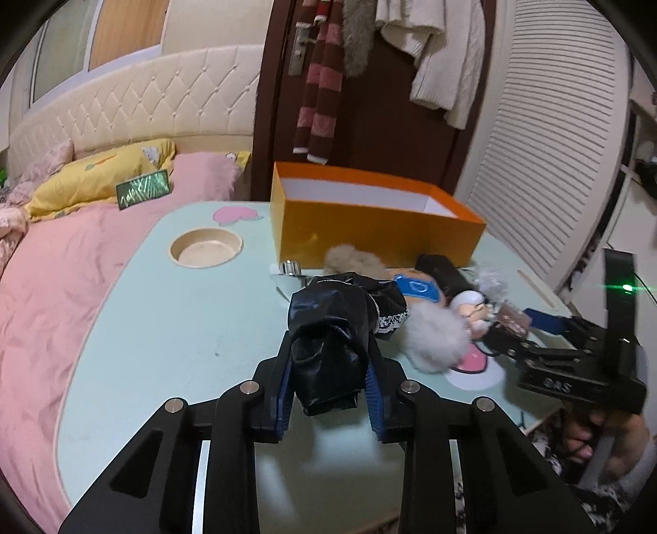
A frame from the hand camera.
Q1. Which is at a greater distance from the camera, the pale green bench at 172,320 or point 487,165? Tell me briefly.
A1. Point 487,165 is further.

Q2. Depth check: is point 273,438 in front of point 414,171 from the camera's point of view? True or false?
A2. true

Q3. Is point 150,110 further away from the camera than point 315,371? True or false?
A3. true

Q4. Quick one: depth of point 398,475? Give it in centimetres. Tell me briefly.
A4. The camera is 10.1 cm from point 398,475.

Q5. Depth estimate for point 268,180, please. Give it in centimetres. Tell me briefly.
A5. That's 84.9 cm.

Q6. Could you tell me how far apart point 414,171 and the pale green bench at 172,320 really are? Give it in centimetres. Tell me briefly.
A6. Estimated: 92.3 cm.

